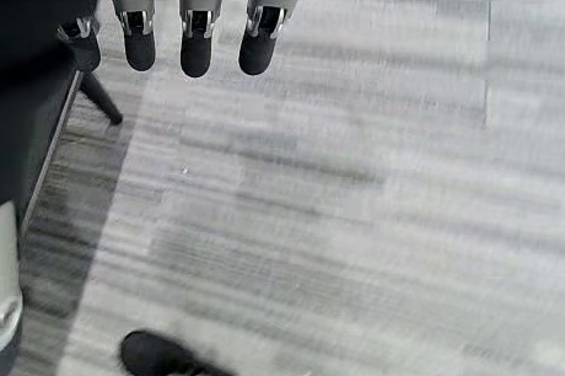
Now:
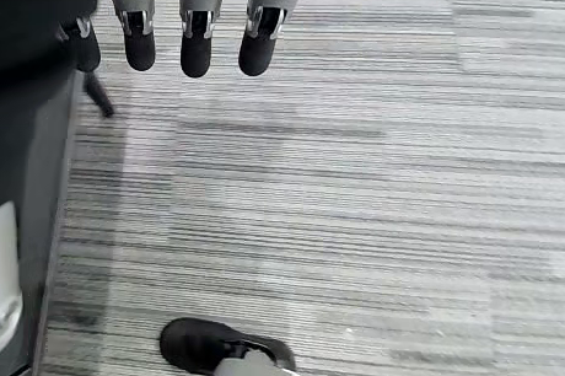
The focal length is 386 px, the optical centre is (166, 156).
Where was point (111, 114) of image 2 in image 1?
[118, 122]
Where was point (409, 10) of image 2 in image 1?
[439, 54]
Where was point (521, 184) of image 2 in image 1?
[525, 260]
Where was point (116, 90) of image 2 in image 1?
[125, 99]
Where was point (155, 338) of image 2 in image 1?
[117, 344]
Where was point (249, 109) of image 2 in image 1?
[250, 136]
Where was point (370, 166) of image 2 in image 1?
[362, 213]
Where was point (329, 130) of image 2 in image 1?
[327, 170]
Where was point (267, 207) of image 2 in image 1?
[249, 236]
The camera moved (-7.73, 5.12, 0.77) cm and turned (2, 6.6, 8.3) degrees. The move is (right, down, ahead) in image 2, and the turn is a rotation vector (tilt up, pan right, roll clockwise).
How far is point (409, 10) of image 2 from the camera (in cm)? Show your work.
Same point in image 1: (439, 54)
Lens distortion: small
Corrected for the turn = (439, 54) rotated by (-2, -6.6, -8.3) degrees = (360, 42)
Parallax in x = 360 - 409 = -49 px
Pixels from centre = 360 - 166 = 194 px
Depth = (focal length * move right - pixels from centre * move ahead) / parallax = (386 * (-7.73) - 194 * 0.77) / (-49) = (-2983.78 - 149.38) / (-49) = -3133.16 / (-49) = 63.9 cm
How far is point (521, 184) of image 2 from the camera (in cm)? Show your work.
Same point in image 1: (525, 260)
Lens distortion: small
Corrected for the turn = (525, 260) rotated by (-2, -6.6, -8.3) degrees = (463, 219)
Parallax in x = 463 - 521 = -58 px
Pixels from centre = 463 - 166 = 297 px
Depth = (focal length * move right - pixels from centre * move ahead) / parallax = (386 * (-7.73) - 297 * 0.77) / (-58) = (-2983.78 - 228.69) / (-58) = -3212.47 / (-58) = 55.4 cm
